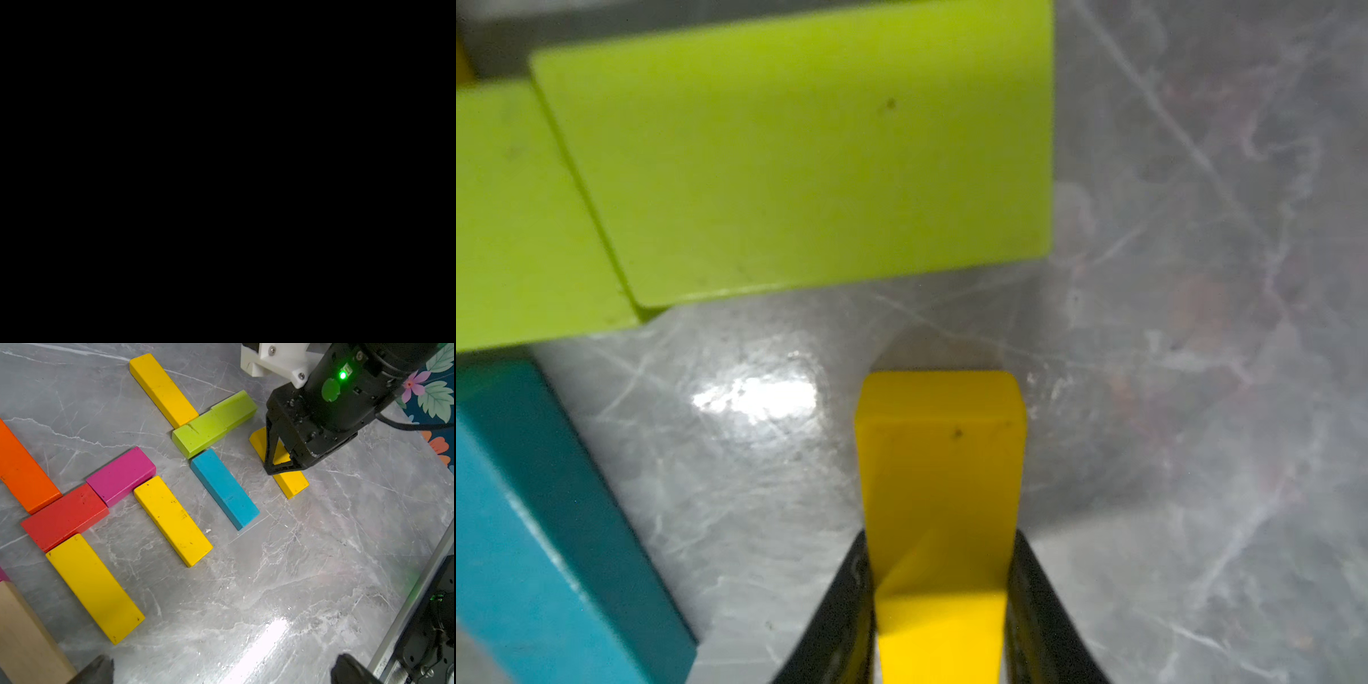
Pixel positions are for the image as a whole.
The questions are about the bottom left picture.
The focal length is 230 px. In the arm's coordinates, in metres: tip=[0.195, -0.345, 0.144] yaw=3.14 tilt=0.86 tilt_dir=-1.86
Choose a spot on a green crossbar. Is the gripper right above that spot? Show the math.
Green crossbar: at (216, 420)
Going straight down, the gripper lands at: (186, 642)
Error right in the picture: about 0.021 m
Error up in the picture: about 0.229 m
Picture right, in the arm's axes = (cos(yaw), sin(yaw)) = (cos(3.14), sin(3.14)) = (-1.000, 0.002)
Picture up, in the arm's axes = (-sin(yaw), cos(yaw)) = (-0.002, -1.000)
Move = error right * picture right + error up * picture up = 0.021 * (-1.000, 0.002) + 0.229 * (-0.002, -1.000) = (-0.021, -0.229) m
Goal = tip + move = (0.195, -0.345) + (-0.021, -0.229) = (0.174, -0.574) m
Length of the move = sqrt((-0.021)^2 + (-0.229)^2) = 0.230 m
Lined up (within 0.02 m)? 0.230 >= 0.02, so no
